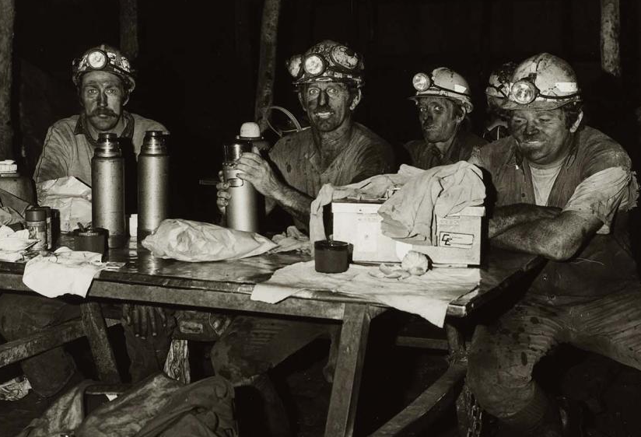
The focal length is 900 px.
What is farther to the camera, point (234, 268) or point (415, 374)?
point (415, 374)

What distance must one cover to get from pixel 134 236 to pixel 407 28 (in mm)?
9277

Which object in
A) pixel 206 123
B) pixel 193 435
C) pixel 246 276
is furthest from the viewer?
pixel 206 123

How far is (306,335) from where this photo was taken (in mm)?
4335

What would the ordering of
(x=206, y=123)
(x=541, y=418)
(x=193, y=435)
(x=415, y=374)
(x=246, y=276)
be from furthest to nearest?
1. (x=206, y=123)
2. (x=415, y=374)
3. (x=541, y=418)
4. (x=246, y=276)
5. (x=193, y=435)

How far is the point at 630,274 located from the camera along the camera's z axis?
169 inches

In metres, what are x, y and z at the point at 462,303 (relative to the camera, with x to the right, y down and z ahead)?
(0.48, 0.29, 3.06)

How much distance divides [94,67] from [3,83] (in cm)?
374

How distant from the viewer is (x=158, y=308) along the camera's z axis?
444 centimetres

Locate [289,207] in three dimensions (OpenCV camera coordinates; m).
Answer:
(-0.15, -0.06, 4.39)

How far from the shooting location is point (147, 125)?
17.4 feet

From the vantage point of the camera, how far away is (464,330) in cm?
492

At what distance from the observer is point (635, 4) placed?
11.9 metres

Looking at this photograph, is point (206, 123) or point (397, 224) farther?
point (206, 123)

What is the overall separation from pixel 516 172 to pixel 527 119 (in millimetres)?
324

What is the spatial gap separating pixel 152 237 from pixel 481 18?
31.5ft

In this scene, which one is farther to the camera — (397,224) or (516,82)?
(516,82)

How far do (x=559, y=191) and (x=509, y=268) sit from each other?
90 cm

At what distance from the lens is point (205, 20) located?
41.9 ft

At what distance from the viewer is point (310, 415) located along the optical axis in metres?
5.46

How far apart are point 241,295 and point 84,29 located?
856 centimetres

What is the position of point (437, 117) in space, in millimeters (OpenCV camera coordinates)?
(792, -683, 6140)

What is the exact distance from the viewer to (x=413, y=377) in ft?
20.4
